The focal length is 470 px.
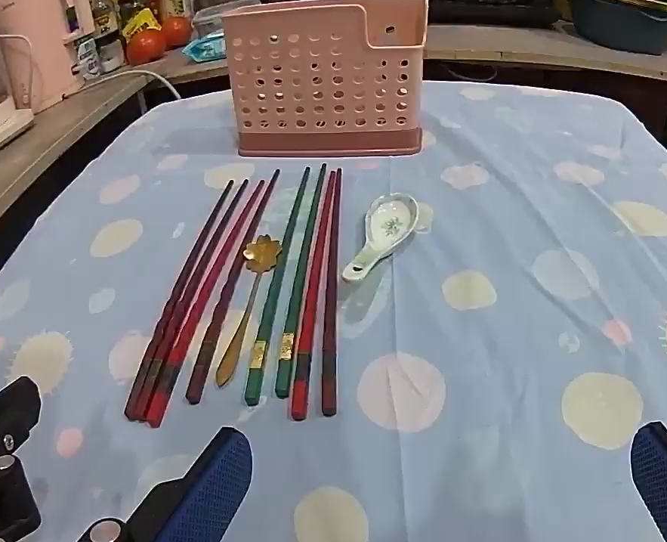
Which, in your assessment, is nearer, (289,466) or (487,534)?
(487,534)

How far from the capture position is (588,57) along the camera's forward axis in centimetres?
62.4

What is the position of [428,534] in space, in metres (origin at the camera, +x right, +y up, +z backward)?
(0.036, -0.113, -0.175)

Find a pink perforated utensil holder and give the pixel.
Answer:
(327, 77)

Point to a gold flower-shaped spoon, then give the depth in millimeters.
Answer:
(248, 308), 297 millimeters

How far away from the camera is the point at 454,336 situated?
256 millimetres

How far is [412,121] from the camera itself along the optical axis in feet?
1.37

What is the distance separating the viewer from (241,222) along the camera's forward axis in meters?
0.37

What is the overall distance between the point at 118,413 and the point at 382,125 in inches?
12.78

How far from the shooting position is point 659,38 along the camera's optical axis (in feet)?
2.08

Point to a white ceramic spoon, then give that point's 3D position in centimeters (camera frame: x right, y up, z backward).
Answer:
[384,240], at (3.5, 2.2, -32.7)

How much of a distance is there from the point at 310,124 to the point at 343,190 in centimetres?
8.9

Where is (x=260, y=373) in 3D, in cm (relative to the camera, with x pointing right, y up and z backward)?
(-4.1, -5.5, -25.2)

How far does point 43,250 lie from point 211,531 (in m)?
0.40

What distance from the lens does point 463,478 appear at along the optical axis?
0.19 meters

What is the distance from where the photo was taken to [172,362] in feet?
0.87

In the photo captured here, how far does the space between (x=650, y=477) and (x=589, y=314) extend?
0.631 feet

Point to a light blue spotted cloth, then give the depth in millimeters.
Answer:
(591,323), 247 millimeters

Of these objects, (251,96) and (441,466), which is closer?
(441,466)

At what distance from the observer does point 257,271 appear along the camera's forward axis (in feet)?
1.05

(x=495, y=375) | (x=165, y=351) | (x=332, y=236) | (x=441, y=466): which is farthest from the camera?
(x=332, y=236)
